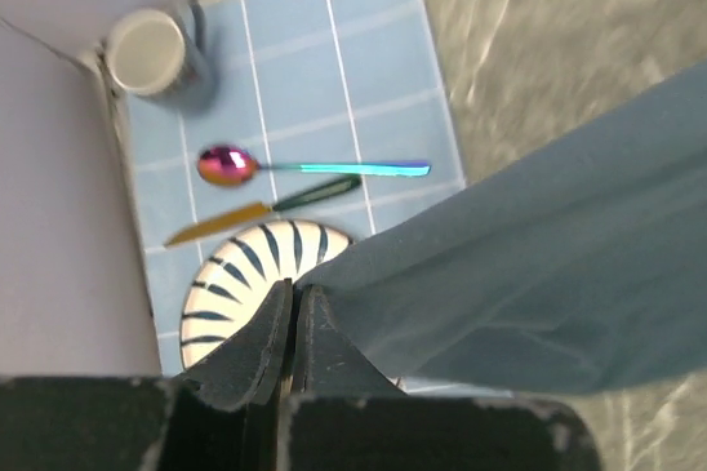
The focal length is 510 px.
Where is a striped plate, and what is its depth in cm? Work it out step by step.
Position in the image: (276, 250)
Opposite edges: (180, 325), (313, 223)
Span in the image = sqrt((313 - 180)^2 + (325 - 223)^2) = 168 px
Real span ≈ 15.3 cm
Distance from the camera = focal length * real span / span in the image = 510 * 15.3 / 168 = 46.4 cm
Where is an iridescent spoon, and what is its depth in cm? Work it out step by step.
Position in the image: (227, 167)
Opposite edges: (198, 165), (430, 165)
Span in the image = 430 - 198 = 232 px
Real span ≈ 20.7 cm
Distance from the camera = focal length * real span / span in the image = 510 * 20.7 / 232 = 45.5 cm
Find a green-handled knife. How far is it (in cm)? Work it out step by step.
Position in the image: (345, 183)
Opposite edges: (167, 238), (360, 179)
Span in the image = sqrt((360 - 167)^2 + (238 - 179)^2) = 202 px
Real span ≈ 19.3 cm
Distance from the camera = focal length * real span / span in the image = 510 * 19.3 / 202 = 48.7 cm
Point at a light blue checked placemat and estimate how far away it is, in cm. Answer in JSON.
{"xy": [321, 54], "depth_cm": 46.9}
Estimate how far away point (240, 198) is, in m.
0.473
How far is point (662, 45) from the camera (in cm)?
40.5
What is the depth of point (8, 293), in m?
0.369
